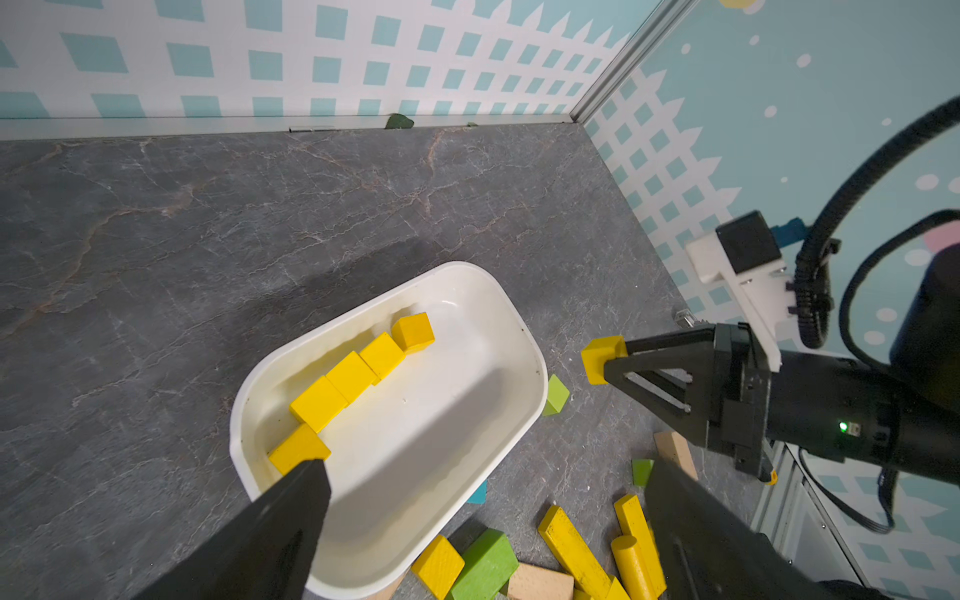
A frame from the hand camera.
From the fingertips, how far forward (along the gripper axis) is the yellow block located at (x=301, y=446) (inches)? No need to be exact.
4 inches.
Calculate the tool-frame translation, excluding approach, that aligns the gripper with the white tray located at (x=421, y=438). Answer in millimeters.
Left 58 millimeters / down 169 millimeters.
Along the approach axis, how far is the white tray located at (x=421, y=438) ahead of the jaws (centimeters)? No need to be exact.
16 centimeters.
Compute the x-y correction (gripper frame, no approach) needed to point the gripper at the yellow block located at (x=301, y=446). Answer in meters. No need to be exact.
Left 0.13 meters / down 0.12 meters.
